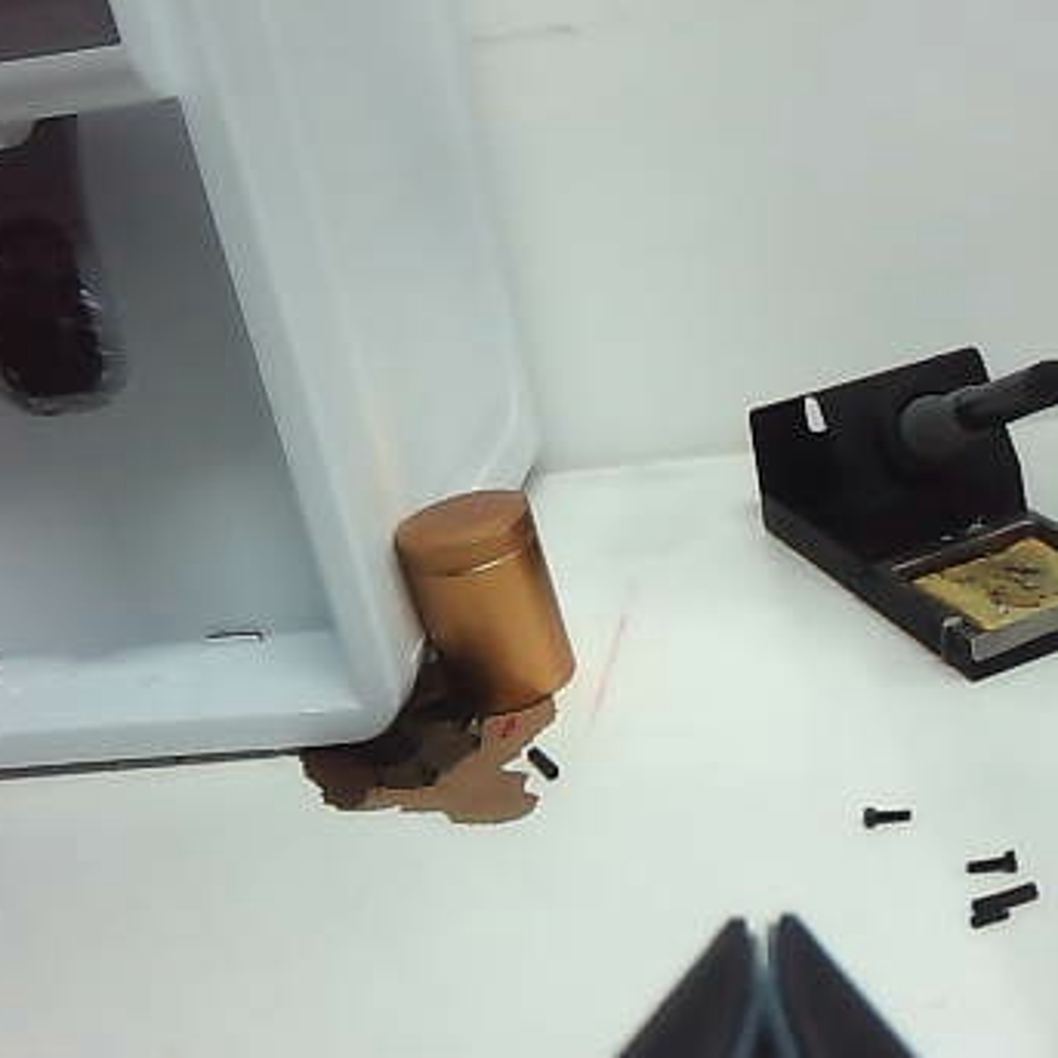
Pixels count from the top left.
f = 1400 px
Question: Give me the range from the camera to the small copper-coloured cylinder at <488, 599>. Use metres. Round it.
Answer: Estimated at 0.47 m.

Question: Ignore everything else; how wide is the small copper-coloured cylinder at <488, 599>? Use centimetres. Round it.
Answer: That'd be about 5 cm.

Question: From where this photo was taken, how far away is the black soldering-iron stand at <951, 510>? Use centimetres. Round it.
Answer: Roughly 53 cm from the viewpoint.

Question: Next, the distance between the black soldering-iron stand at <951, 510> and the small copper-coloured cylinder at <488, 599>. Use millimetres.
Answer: That's roughly 180 mm.

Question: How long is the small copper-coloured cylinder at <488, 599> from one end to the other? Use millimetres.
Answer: Around 77 mm long.

